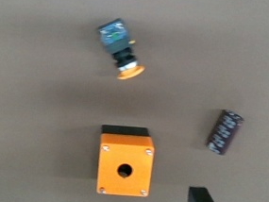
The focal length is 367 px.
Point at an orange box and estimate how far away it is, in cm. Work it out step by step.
Pixel: (126, 161)
Opposite edges: (123, 195), (129, 127)
Apparent size = sqrt((129 - 123)^2 + (195 - 127)^2) = 68 px
Actual size: about 9.6 cm
Depth = focal length * actual size / apparent size = 367 * 9.6 / 68 = 51.8 cm
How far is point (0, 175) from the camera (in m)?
0.57
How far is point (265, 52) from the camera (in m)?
0.52
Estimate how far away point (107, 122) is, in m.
0.55
